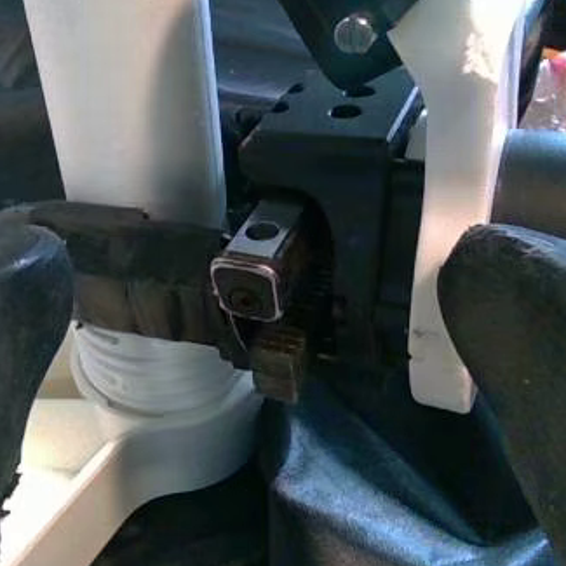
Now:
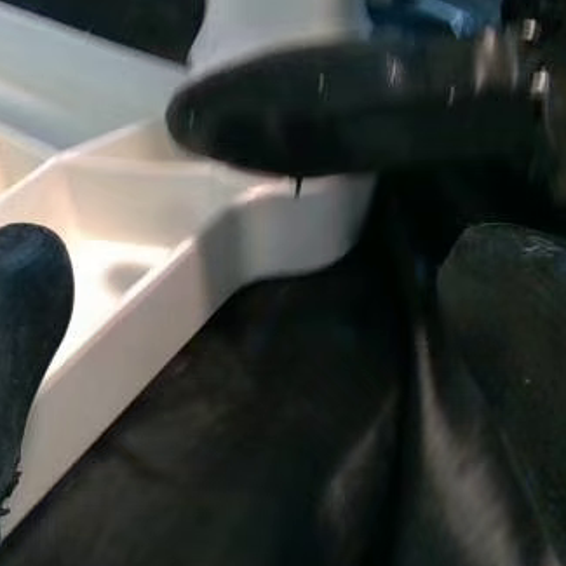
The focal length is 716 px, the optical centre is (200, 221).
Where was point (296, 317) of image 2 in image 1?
[200, 533]
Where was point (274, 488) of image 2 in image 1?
out of view
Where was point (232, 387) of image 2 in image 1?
out of view
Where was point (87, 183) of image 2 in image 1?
out of view
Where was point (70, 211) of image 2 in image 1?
out of view
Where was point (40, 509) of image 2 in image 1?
out of view
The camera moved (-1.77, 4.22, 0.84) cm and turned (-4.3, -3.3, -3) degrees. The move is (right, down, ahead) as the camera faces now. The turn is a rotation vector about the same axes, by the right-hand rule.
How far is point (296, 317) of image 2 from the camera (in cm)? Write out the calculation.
Match in image 1: (200, 533)
Lens distortion: small
Without the rotation = (200, 533) rotated by (4.3, 3.3, 3) degrees = (226, 472)
Shift in y = 472 - 317 = 155 px
Pixels from centre = 472 - 221 = 251 px
Depth = (focal length * move down - pixels from centre * move ahead) / shift = (716 * 4.22 - 251 * 0.84) / 155 = (3021.52 - 210.84) / 155 = 2810.68 / 155 = 18.1 cm
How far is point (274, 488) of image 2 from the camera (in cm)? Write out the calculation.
Match in image 1: out of view, so can't triangulate
Estimated depth ≈ 14.9 cm
